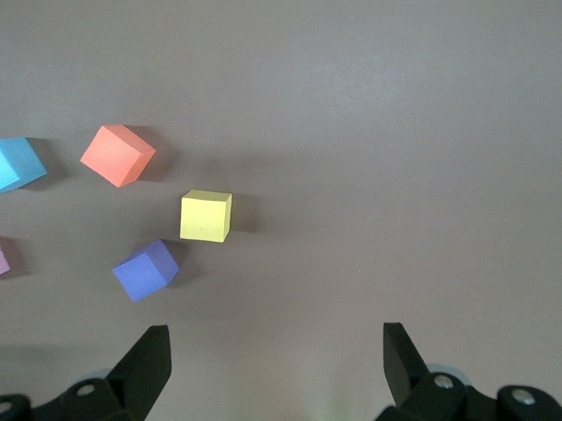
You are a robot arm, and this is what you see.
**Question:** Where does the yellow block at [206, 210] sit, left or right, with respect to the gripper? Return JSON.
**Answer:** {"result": "left"}

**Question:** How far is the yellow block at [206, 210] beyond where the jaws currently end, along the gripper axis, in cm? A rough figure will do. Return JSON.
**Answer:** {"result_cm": 35}

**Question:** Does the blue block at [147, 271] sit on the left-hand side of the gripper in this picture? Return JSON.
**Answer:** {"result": true}

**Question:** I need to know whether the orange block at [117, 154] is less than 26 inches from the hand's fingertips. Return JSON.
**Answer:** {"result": true}

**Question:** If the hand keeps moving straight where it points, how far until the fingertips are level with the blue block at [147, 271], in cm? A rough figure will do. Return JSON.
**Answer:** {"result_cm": 36}

